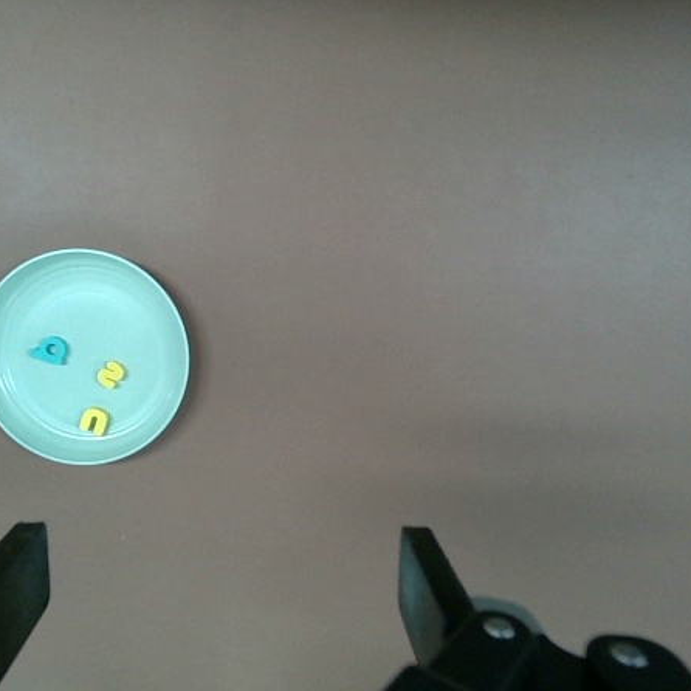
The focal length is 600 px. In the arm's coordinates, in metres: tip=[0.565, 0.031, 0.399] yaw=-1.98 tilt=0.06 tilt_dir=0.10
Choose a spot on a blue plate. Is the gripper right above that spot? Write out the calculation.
Blue plate: at (73, 315)
Where the gripper would land: (266, 358)
Error right in the picture ≈ -0.180 m
Error up in the picture ≈ 0.043 m
Picture right, in the arm's axes = (cos(yaw), sin(yaw)) = (cos(-1.98), sin(-1.98)) = (-0.398, -0.917)
Picture up, in the arm's axes = (-sin(yaw), cos(yaw)) = (0.917, -0.398)
Move = error right × picture right + error up × picture up = -0.180 × (-0.398, -0.917) + 0.043 × (0.917, -0.398) = (0.111, 0.148) m
New position = tip + move = (0.565, 0.031) + (0.111, 0.148) = (0.676, 0.179) m
Length of the move = √(0.111² + 0.148²) = 0.185 m
Lined up (within 0.02 m)? 0.185 ≥ 0.02, so no
